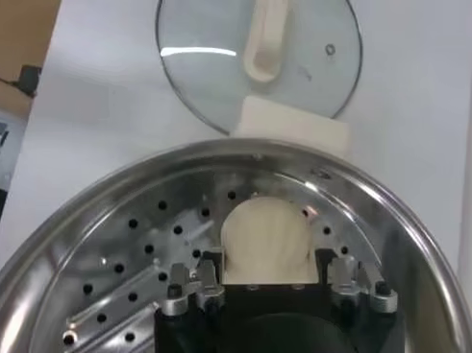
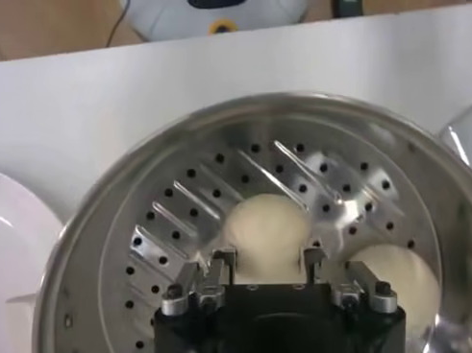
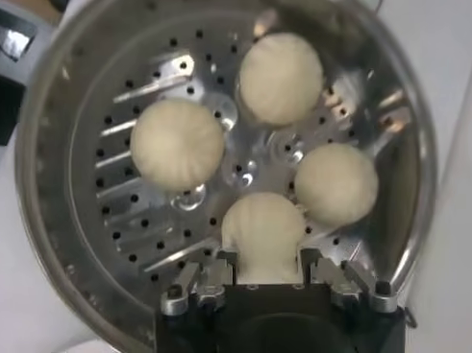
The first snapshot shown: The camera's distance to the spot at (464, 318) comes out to 20.4 cm.
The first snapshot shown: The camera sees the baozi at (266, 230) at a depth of 23.7 cm.
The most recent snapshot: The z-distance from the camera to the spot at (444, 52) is 49.5 cm.
